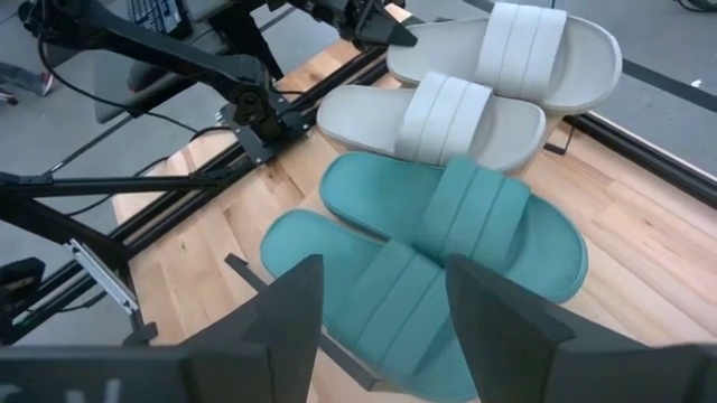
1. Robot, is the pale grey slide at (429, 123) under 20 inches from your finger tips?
yes
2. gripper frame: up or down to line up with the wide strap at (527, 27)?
Move up.
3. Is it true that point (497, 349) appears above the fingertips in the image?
No.
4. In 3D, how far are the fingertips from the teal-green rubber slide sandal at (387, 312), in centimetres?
I'd put it at 18.1 centimetres.
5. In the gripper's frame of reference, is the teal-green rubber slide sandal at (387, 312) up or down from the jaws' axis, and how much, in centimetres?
Move 12.0 centimetres down.
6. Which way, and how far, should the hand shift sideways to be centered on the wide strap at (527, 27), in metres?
About 0.155 metres right.
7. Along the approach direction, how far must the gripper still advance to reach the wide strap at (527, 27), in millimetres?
I'd say 291 millimetres.
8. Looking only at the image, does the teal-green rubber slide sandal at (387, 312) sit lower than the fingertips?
Yes.
